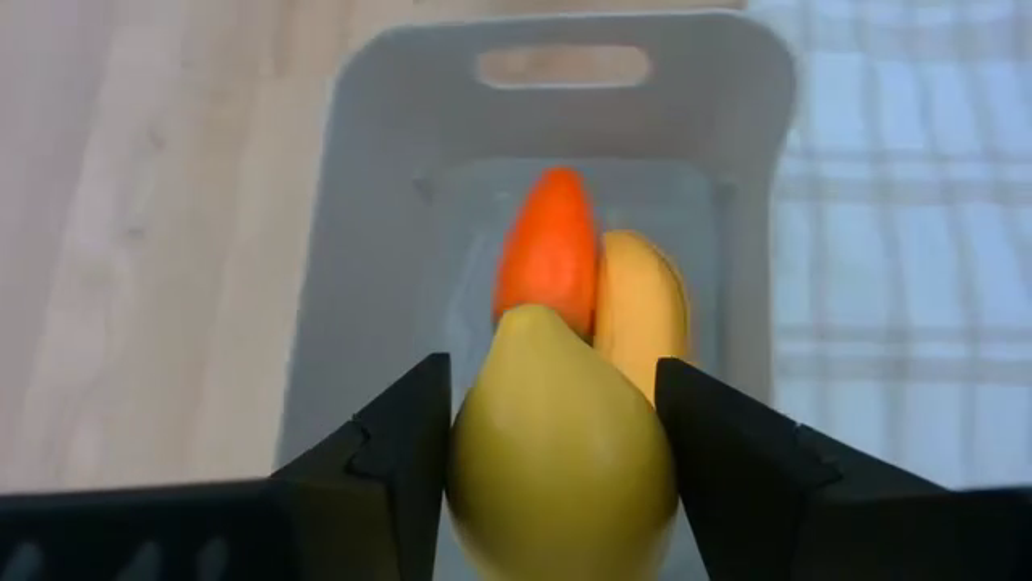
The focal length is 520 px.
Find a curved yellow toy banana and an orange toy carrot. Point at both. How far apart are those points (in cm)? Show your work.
Curved yellow toy banana: pixel (640, 307), depth ≈ 17.7 cm
Orange toy carrot: pixel (542, 250), depth ≈ 18.1 cm
Gap across the image ≈ 3.8 cm
Depth gap = 18.1 − 17.7 = 0.4 cm
Straight-line distance = √(gap across the image² + depth gap²) = √(3.8² + 0.4²) = 3.8 cm
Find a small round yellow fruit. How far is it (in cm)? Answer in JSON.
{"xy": [555, 460], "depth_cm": 9.1}
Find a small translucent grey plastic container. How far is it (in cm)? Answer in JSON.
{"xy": [379, 242], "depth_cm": 19.8}
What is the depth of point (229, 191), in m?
0.248
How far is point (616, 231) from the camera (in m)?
0.213
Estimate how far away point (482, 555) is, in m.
0.100
